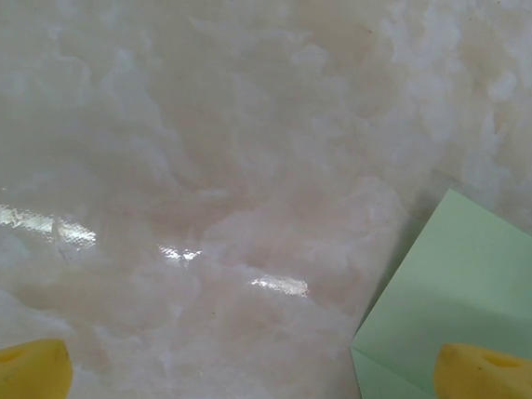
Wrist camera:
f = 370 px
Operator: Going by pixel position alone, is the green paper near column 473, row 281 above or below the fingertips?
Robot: above
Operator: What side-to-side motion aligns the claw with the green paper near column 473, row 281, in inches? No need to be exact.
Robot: 4 inches right
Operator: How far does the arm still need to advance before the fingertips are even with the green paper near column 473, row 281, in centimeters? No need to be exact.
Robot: 8 centimeters
